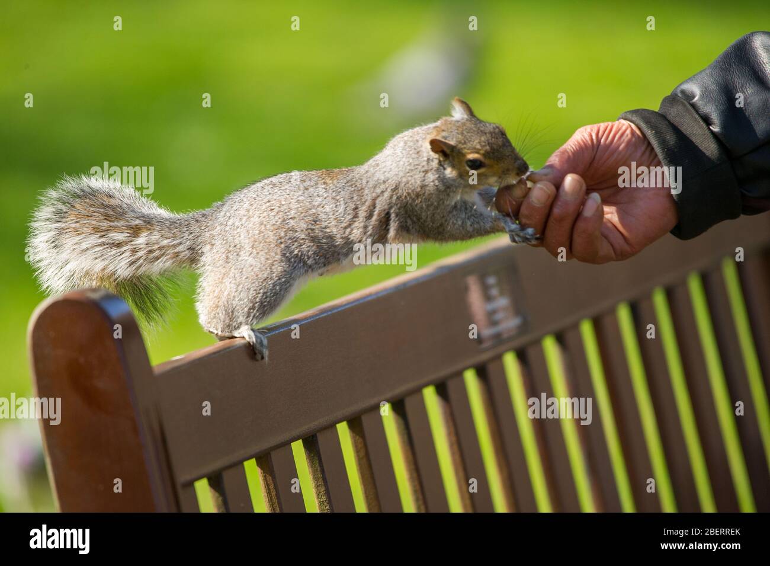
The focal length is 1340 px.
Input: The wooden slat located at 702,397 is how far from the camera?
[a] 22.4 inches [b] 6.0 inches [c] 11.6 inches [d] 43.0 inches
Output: d
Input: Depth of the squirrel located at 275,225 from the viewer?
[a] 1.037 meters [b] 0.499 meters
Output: a
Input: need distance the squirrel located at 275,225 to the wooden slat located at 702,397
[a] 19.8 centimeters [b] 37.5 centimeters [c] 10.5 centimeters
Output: b
